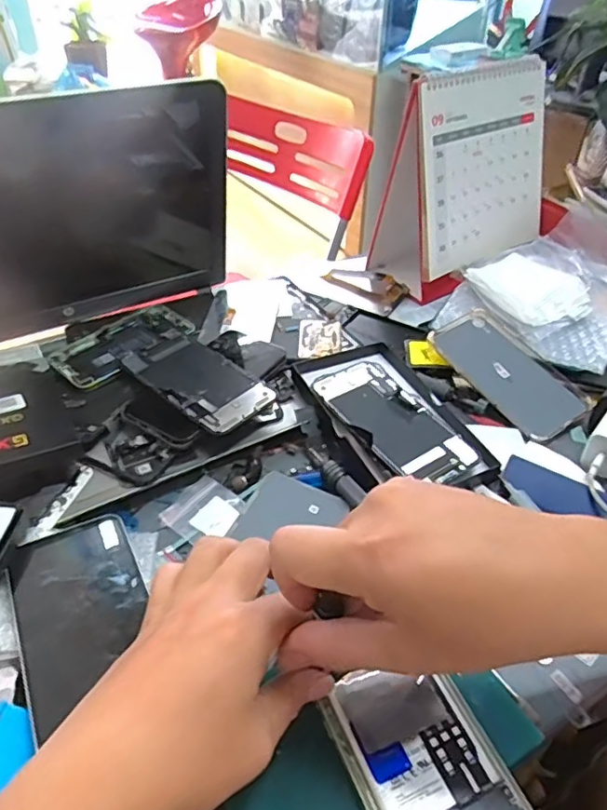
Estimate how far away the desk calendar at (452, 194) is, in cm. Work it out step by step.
Endpoints: (438, 72), (438, 299)
Real size ≈ 25.8 cm
Size in the image = 299 - 72 = 227 px
Focal length ≈ 590 px
Distance = focal length × real size / size in the image = 590 × 25.8 / 227 = 67.1 cm
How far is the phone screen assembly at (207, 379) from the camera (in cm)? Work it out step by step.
Endpoints: (133, 351), (242, 425)
Real size ≈ 11.5 cm
Size in the image = √((242 - 133)² + (425 - 351)²) = 132 px
Distance = focal length × real size / size in the image = 590 × 11.5 / 132 = 51.4 cm
